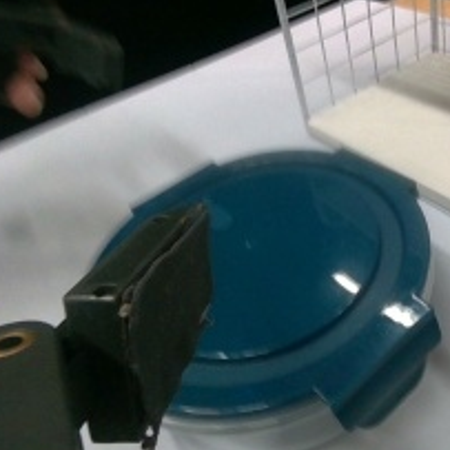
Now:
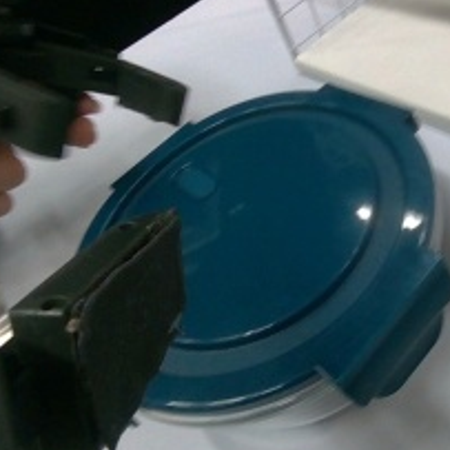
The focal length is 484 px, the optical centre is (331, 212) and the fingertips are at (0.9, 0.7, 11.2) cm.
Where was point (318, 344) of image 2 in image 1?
[316, 369]
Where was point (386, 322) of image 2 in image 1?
[379, 357]
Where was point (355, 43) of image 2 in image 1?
[364, 117]
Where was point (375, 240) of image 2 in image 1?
[375, 286]
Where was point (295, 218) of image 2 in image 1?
[304, 259]
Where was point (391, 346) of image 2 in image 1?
[380, 380]
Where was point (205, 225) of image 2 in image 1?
[220, 254]
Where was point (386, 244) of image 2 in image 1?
[384, 291]
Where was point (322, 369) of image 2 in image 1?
[319, 391]
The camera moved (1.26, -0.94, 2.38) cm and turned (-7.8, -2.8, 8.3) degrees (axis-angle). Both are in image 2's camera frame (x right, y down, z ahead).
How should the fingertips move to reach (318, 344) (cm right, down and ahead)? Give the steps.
Match in image 1: (316, 369)
Lens distortion: small
With the camera's turn undone = (316, 369) rotated by (7.8, 2.8, -8.3) degrees = (357, 298)
Shift in y = 298 - 344 = -46 px
Pixels from centre = 298 - 212 = 86 px
Depth = (focal length × move down - pixels from centre × move ahead) / shift = (484 × (-0.94) - 86 × 2.38) / (-46) = (-454.96 - 204.68) / (-46) = -659.64 / (-46) = 14.3 cm
Right of the camera = (x - centre x) × depth / focal length = (318 - 331) × 14.3 / 484 = -0.4 cm
Down from the camera = (y - centre y) × depth / focal length = (344 - 212) × 14.3 / 484 = 3.9 cm
From the fingertips = (right, down, depth) - fingertips = (-0.4, 3.9, 14.3) - (0.9, 0.7, 11.2) = (-1.3, 3.2, 3.1) cm
Between the fingers? no
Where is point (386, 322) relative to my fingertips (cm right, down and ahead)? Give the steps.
Match in image 1: (379, 357)
Lens distortion: small
With the camera's turn undone = (379, 357) rotated by (7.8, 2.8, -8.3) degrees = (417, 279)
Shift in y = 279 - 322 = -43 px
Pixels from centre = 279 - 212 = 67 px
Depth = (focal length × move down - pixels from centre × move ahead) / shift = (484 × (-0.94) - 67 × 2.38) / (-43) = (-454.96 - 159.46) / (-43) = -614.42 / (-43) = 14.3 cm
Right of the camera = (x - centre x) × depth / focal length = (386 - 331) × 14.3 / 484 = 1.6 cm
Down from the camera = (y - centre y) × depth / focal length = (322 - 212) × 14.3 / 484 = 3.2 cm
From the fingertips = (right, down, depth) - fingertips = (1.6, 3.2, 14.3) - (0.9, 0.7, 11.2) = (0.7, 2.5, 3.1) cm
Between the fingers? no
